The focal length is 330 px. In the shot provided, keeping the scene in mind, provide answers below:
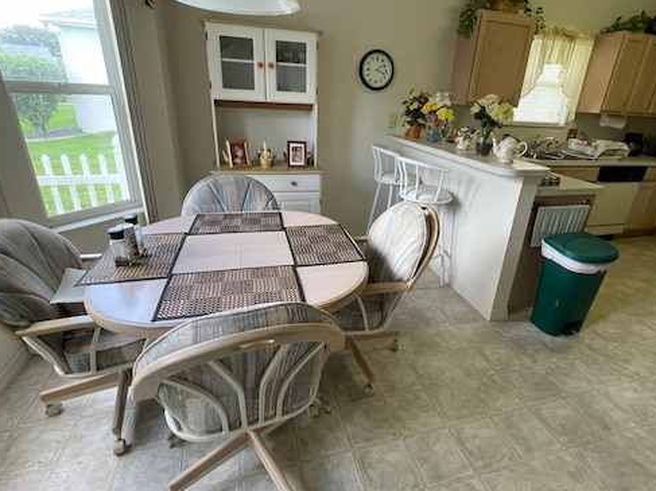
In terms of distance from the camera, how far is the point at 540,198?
2.06m

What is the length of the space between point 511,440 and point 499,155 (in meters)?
1.62

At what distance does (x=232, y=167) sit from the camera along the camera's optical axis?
9.64 feet

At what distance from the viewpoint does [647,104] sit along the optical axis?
3460mm

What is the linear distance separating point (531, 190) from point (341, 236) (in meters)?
1.24

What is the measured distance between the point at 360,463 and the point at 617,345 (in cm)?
191

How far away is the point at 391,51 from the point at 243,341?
323cm

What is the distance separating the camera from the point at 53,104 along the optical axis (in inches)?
86.8

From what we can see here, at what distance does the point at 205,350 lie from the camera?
0.75 m

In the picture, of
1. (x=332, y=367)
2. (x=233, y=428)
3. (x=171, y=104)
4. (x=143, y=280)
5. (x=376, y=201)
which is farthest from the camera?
(x=376, y=201)

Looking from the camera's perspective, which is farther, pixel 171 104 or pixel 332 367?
pixel 171 104

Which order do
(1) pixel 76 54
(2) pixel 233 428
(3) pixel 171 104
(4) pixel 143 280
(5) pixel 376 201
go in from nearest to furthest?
(2) pixel 233 428
(4) pixel 143 280
(1) pixel 76 54
(3) pixel 171 104
(5) pixel 376 201

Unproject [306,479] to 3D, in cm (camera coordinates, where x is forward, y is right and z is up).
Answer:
(137, -8, -93)

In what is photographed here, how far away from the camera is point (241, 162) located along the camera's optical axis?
9.82ft

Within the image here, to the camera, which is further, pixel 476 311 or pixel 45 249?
pixel 476 311

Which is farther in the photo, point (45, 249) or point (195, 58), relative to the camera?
point (195, 58)

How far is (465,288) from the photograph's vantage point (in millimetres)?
2556

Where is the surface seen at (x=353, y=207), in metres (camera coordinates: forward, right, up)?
(3.65, 0.30, 0.42)

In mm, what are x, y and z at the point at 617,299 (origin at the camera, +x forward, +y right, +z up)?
(2572, 2380, -440)

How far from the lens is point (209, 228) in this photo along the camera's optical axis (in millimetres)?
1772

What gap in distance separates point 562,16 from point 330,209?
317 centimetres

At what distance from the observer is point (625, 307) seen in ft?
8.10

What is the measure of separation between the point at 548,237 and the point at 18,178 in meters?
3.14
